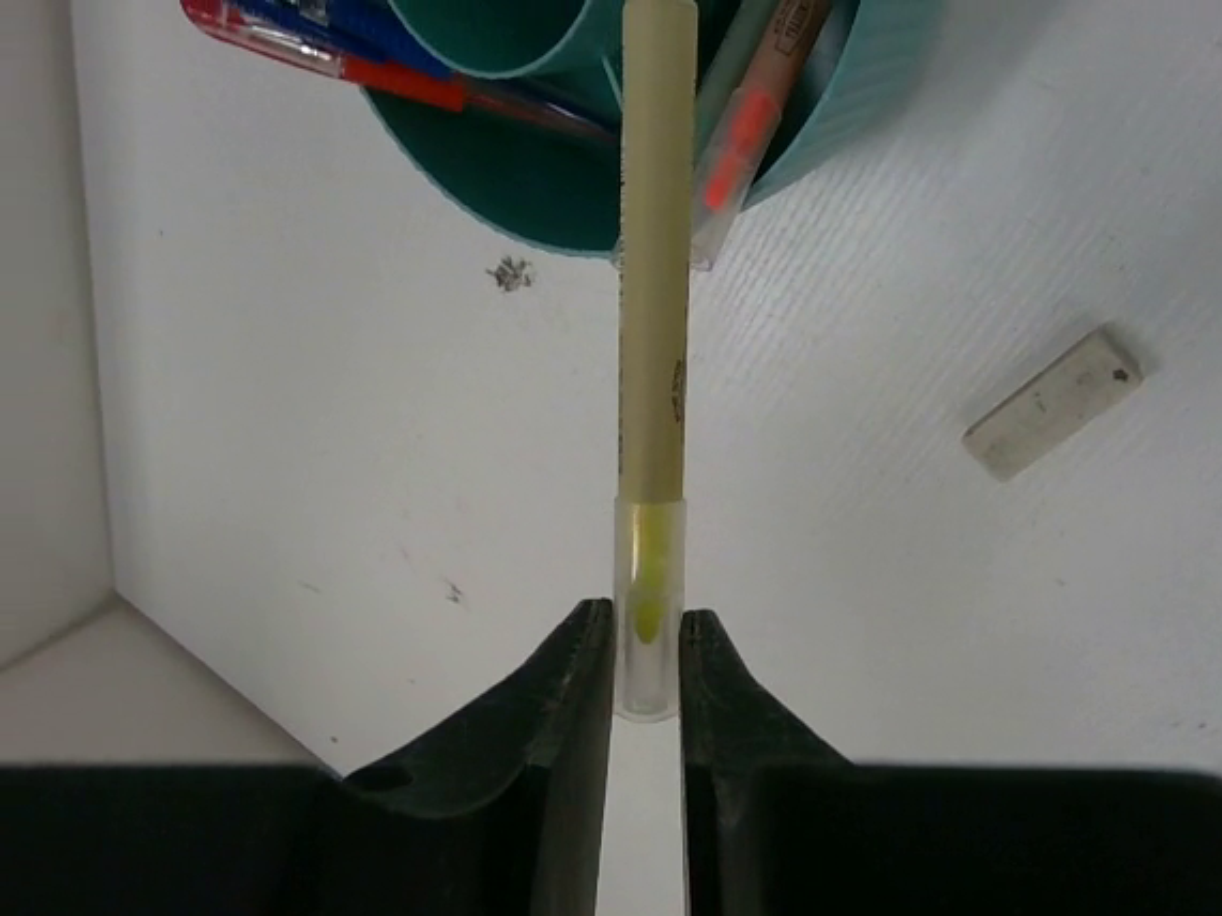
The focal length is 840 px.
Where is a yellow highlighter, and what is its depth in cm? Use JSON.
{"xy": [664, 148], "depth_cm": 12.8}
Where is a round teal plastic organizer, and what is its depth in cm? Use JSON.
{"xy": [540, 187], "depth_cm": 23.3}
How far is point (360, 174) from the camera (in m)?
0.356
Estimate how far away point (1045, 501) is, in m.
0.286
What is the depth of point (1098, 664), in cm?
30.7
